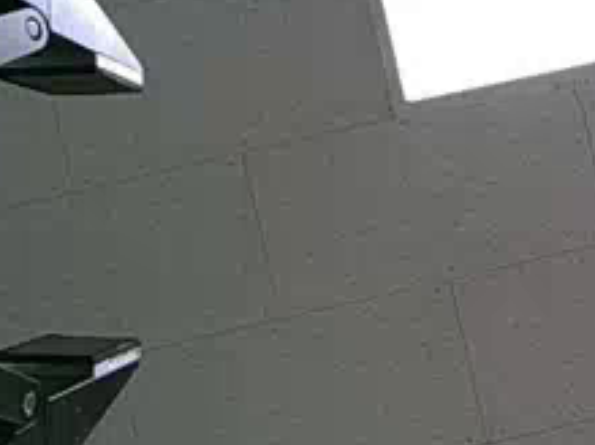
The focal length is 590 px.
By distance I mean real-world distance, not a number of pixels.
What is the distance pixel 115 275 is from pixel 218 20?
47.6cm

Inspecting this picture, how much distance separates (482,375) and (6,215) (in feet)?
2.851

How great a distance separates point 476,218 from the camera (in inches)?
38.71

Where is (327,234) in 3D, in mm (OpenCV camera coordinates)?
(55, 21, 1020)

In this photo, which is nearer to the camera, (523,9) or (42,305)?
(523,9)

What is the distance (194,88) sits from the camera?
1047 millimetres

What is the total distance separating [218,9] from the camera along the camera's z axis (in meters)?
1.040

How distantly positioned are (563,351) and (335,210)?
1.537 ft

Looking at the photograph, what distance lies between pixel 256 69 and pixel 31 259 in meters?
0.510

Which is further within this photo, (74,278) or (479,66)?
(74,278)

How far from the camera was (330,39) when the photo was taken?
1014mm

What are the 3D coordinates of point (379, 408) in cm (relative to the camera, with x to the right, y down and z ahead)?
(14.4, 32.4, 101.3)

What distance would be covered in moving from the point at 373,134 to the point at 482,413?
0.523 metres

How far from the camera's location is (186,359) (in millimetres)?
1057

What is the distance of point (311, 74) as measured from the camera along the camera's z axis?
101.9 centimetres

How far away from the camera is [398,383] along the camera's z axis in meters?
1.008

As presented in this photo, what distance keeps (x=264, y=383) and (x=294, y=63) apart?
55.8 cm

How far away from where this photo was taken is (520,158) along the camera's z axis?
0.971 metres

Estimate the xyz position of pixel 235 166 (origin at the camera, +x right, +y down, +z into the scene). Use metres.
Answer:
(-0.103, -0.096, 1.039)

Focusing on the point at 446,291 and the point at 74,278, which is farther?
the point at 74,278

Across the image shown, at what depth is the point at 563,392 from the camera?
0.968 metres
